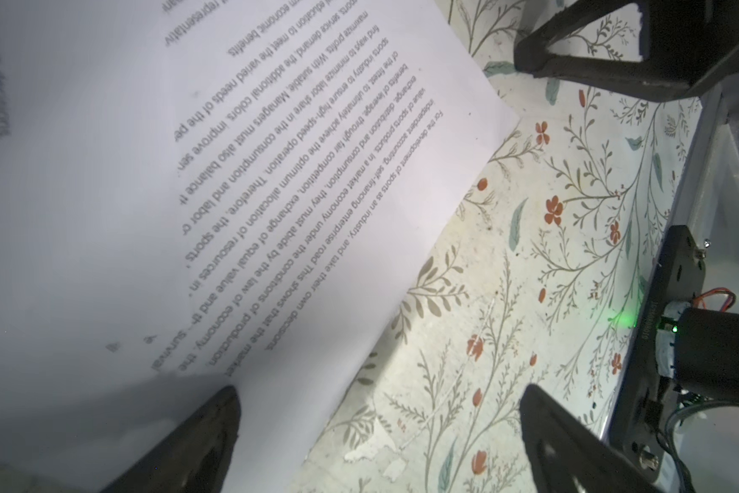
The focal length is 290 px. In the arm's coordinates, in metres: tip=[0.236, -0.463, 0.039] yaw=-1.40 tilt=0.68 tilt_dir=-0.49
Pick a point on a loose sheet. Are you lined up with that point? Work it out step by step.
Loose sheet: pixel (192, 205)
Spot straight below the gripper: (348, 375)
Gap right in the image ≈ -0.054 m
Gap up in the image ≈ 0.061 m
Image right, in the arm's axes = (cos(yaw), sin(yaw)) = (cos(-1.40), sin(-1.40)) = (0.170, -0.985)
Image up, in the arm's axes = (-sin(yaw), cos(yaw)) = (0.985, 0.170)
Move = gap right × image right + gap up × image up = -0.054 × (0.170, -0.985) + 0.061 × (0.985, 0.170) = (0.051, 0.064) m
Goal = tip + move = (0.236, -0.463) + (0.051, 0.064) = (0.287, -0.399) m
Length of the move = √(0.051² + 0.064²) = 0.082 m
Lined up (within 0.02 m)? 0.082 ≥ 0.02, so no
